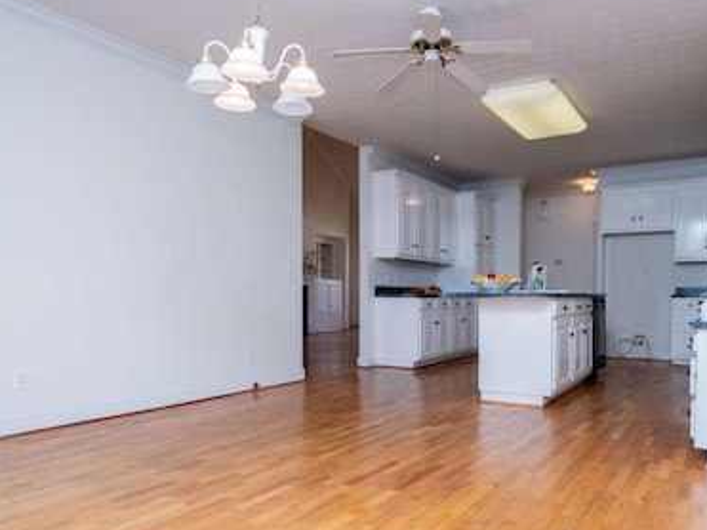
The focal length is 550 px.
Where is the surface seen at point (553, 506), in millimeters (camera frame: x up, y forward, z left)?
(-1026, 2177, -852)

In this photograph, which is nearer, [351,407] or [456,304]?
[351,407]

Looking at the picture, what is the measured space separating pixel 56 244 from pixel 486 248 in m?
6.14

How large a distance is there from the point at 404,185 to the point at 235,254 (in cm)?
275

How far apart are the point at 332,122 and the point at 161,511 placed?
4.70m

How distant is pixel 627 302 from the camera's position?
7.70 meters

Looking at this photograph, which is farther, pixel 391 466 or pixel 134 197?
pixel 134 197

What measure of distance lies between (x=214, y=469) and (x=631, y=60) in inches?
167

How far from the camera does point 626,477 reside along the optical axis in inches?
98.3

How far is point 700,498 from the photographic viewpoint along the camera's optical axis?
221cm

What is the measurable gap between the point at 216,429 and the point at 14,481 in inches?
47.6

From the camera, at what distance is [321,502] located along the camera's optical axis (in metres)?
2.32

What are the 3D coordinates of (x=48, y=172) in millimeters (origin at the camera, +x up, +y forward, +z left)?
(597, 3995, 2018)

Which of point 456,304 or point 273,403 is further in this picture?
point 456,304

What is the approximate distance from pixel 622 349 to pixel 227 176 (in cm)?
610

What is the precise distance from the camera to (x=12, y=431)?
366cm

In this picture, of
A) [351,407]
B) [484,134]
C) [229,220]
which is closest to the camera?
[351,407]

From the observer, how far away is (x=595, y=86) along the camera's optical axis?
487cm

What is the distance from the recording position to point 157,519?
2212mm

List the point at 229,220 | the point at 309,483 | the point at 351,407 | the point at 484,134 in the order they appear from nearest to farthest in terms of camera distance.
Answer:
the point at 309,483, the point at 351,407, the point at 229,220, the point at 484,134

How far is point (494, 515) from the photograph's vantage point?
2.11m

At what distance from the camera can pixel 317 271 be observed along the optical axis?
12.3m

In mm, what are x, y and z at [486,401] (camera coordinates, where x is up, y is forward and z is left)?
(-1160, 4481, -1140)
